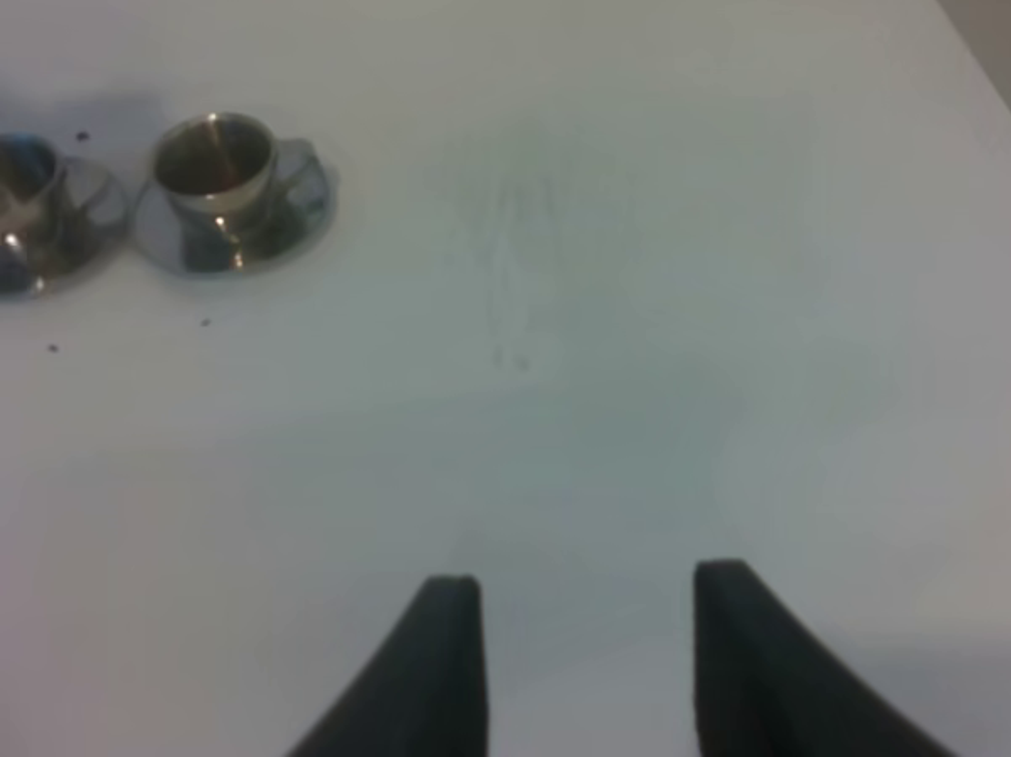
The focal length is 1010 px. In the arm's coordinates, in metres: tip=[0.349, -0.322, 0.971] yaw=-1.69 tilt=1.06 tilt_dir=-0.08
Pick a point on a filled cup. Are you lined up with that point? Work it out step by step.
Filled cup: at (216, 162)
Where the gripper would land if lowered straight down: below the picture
Offset right in the picture ≈ -0.171 m
Offset up in the picture ≈ 0.327 m
Picture right, in the arm's axes = (cos(yaw), sin(yaw)) = (cos(-1.69), sin(-1.69)) = (-0.119, -0.993)
Picture up, in the arm's axes = (-sin(yaw), cos(yaw)) = (0.993, -0.119)
Move = offset right × picture right + offset up × picture up = -0.171 × (-0.119, -0.993) + 0.327 × (0.993, -0.119) = (0.345, 0.131) m
Target = tip + move = (0.349, -0.322) + (0.345, 0.131) = (0.694, -0.191) m
Distance to move = √(0.345² + 0.131²) = 0.369 m
Lined up (within 0.02 m)? 0.369 ≥ 0.02, so no
